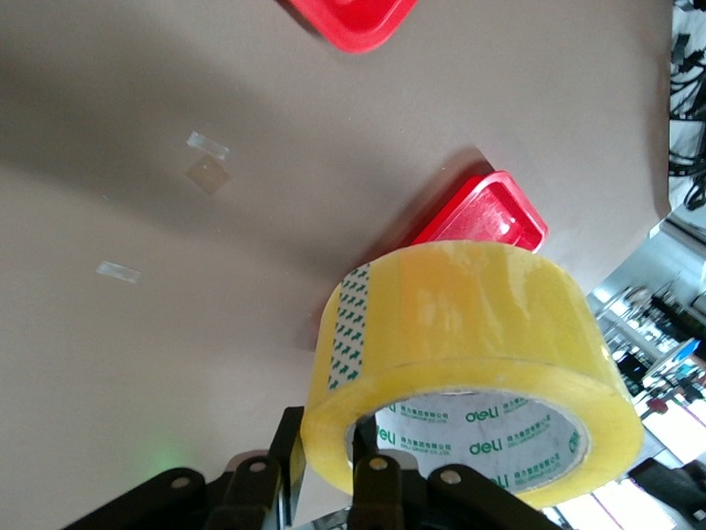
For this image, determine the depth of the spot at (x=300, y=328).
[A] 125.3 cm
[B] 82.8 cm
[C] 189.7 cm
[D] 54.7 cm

D

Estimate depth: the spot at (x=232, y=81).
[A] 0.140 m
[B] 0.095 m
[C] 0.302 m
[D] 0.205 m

C

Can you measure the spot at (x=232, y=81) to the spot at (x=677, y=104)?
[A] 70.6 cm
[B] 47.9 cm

A

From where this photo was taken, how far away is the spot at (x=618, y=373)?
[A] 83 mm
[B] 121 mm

B

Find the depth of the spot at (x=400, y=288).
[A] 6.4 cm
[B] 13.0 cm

B

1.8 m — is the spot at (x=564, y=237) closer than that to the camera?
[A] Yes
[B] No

A

